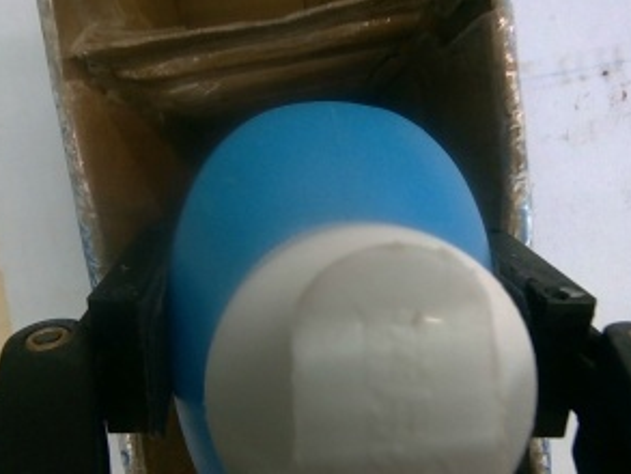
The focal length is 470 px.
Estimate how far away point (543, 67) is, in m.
0.268
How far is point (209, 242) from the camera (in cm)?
7.9
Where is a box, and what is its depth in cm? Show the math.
Position in the image: (197, 39)
Edges: (62, 119), (516, 72)
Size in the image = sqrt((516 - 62)**2 + (119 - 72)**2) = 456 px
Real size ~ 10.5 cm
Depth = focal length * real size / size in the image = 470 * 10.5 / 456 = 10.8 cm
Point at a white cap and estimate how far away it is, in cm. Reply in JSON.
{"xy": [371, 373], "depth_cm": 5.5}
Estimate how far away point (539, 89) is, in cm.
26.9
